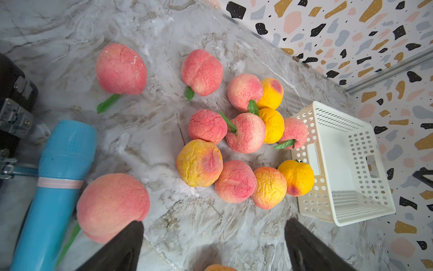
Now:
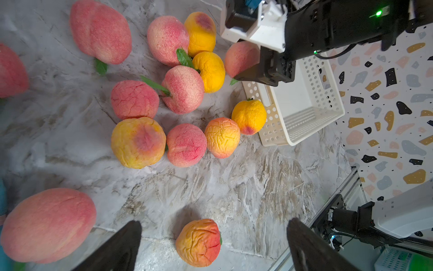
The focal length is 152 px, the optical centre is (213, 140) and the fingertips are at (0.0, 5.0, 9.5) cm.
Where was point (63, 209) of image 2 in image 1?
[132, 195]
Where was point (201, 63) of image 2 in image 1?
[266, 117]
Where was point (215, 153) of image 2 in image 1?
[258, 200]
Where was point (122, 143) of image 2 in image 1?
[192, 157]
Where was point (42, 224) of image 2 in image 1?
[116, 202]
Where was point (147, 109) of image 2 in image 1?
[217, 137]
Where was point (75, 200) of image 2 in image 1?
[141, 192]
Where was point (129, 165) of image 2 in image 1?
[188, 179]
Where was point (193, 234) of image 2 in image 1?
out of view
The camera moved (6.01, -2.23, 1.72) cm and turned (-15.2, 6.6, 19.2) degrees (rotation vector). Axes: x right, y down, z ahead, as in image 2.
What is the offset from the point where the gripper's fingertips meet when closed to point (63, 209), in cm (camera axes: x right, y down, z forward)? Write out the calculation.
In image 1: (132, 195)
Lens distortion: small
Corrected for the turn = (132, 195) rotated by (15.2, -6.6, -19.2) degrees = (132, 180)
Shift in x = 132 − 63 = 69 px
Pixels from centre = 132 − 213 = -81 px
Depth = (focal length × move right − pixels from centre × move ahead) ÷ shift = (152 × 6.01 − (-81) × 1.72) ÷ 69 = (913.52 − (-139.32)) ÷ 69 = 1052.84 ÷ 69 = 15.3 cm
Right of the camera ≈ -15.2 cm
Down from the camera ≈ 6.4 cm
Offset = (right, down, depth) − fingertips = (-15.2, 6.4, 15.3) − (0.0, 5.0, 9.5) = (-15.2, 1.4, 5.8) cm
Between the fingers? no
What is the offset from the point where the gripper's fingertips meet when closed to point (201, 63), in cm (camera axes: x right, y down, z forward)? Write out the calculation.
In image 1: (266, 117)
Lens distortion: small
Corrected for the turn = (266, 117) rotated by (15.2, -6.6, -19.2) degrees = (233, 60)
Shift in x = 233 − 201 = 32 px
Pixels from centre = 233 − 213 = 20 px
Depth = (focal length × move right − pixels from centre × move ahead) ÷ shift = (152 × 6.01 − 20 × 1.72) ÷ 32 = (913.52 − 34.4) ÷ 32 = 879.12 ÷ 32 = 27.5 cm
Right of the camera ≈ -2.2 cm
Down from the camera ≈ -13.1 cm
Offset = (right, down, depth) − fingertips = (-2.2, -13.1, 27.5) − (0.0, 5.0, 9.5) = (-2.2, -18.1, 18.0) cm
Between the fingers? no
